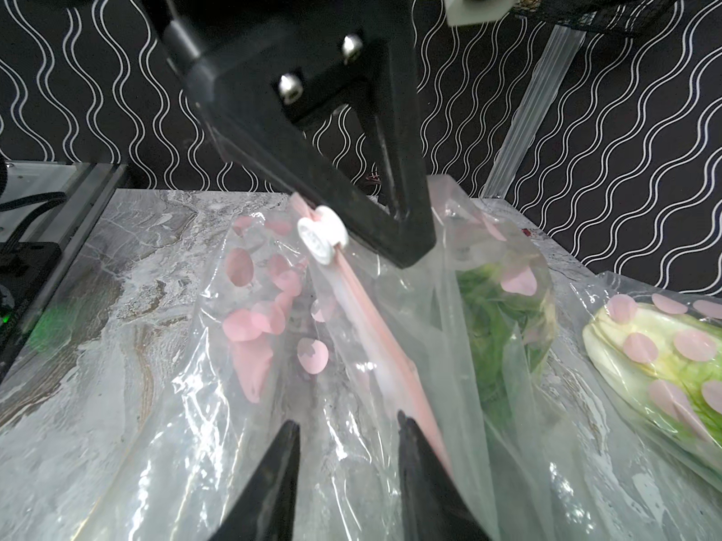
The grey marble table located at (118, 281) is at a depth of 30.3 centimeters.
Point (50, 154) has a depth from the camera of 42.6 centimeters.
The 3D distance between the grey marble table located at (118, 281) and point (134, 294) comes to 2.6 centimeters.
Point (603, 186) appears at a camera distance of 52.0 centimeters.
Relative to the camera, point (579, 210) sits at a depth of 55.7 centimeters.
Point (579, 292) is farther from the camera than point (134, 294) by 5.3 centimeters.
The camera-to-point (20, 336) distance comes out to 24.1 centimeters.
